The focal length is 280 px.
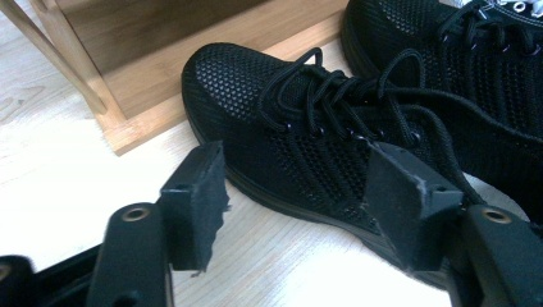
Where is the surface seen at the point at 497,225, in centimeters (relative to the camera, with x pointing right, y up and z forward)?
(5.2, -1.7, 6.3)

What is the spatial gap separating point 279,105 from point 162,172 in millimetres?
115

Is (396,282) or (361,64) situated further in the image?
(361,64)

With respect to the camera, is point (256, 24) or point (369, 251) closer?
point (369, 251)

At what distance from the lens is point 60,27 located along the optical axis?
25.5 centimetres

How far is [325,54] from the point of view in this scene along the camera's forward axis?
27.9 centimetres

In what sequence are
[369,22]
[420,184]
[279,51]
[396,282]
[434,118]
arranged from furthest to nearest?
[279,51]
[369,22]
[396,282]
[434,118]
[420,184]

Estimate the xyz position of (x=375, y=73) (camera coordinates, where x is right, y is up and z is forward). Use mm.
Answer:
(94, 71, 246)

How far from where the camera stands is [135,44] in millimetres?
258

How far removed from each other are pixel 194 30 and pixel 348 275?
257mm

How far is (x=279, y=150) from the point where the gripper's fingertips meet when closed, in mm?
61

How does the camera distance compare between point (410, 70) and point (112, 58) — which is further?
point (112, 58)

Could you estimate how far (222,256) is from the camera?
19.8cm

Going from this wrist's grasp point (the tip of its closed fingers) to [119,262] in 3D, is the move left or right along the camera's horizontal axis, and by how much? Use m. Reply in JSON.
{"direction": "left", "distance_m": 0.041}

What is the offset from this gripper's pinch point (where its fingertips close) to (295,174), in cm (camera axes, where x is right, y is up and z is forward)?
(0.5, -0.7, 6.2)

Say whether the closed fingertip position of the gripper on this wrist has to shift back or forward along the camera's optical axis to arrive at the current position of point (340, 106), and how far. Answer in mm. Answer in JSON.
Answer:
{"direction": "forward", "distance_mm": 48}

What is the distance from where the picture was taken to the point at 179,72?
25.0 centimetres

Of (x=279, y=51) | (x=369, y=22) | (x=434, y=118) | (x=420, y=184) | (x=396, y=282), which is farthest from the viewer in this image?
(x=279, y=51)

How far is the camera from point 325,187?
16.9 centimetres

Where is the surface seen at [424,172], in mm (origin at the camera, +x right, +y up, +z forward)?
(44, -5, 79)

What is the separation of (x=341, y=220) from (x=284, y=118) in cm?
7.5

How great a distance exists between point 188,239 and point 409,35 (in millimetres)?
228

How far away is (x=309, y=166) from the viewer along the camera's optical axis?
169 mm

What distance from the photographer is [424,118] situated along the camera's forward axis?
0.15m

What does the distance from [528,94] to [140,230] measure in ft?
0.74

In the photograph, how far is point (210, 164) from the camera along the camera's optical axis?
0.09 metres

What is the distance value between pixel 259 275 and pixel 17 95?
25.2 cm
